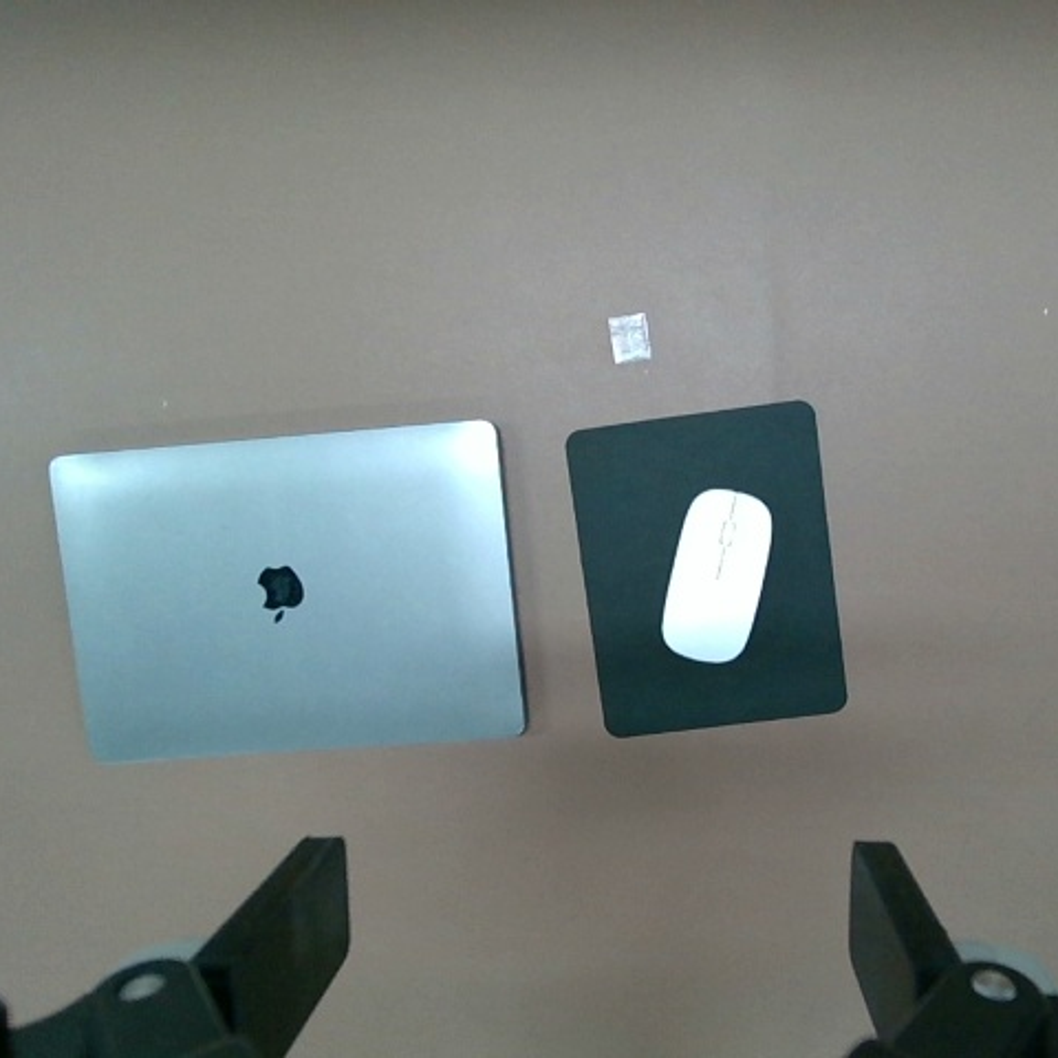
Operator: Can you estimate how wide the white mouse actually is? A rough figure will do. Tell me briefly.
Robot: Close to 2 in.
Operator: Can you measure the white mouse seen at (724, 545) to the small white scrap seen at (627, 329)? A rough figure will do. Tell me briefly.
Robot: Roughly 6 in in a straight line.
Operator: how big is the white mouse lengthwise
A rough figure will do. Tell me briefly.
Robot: It's 4 in long.
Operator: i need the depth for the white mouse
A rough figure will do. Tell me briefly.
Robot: Somewhere near 22 in.
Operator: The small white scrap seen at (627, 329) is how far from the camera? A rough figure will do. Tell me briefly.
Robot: Estimated at 22 in.
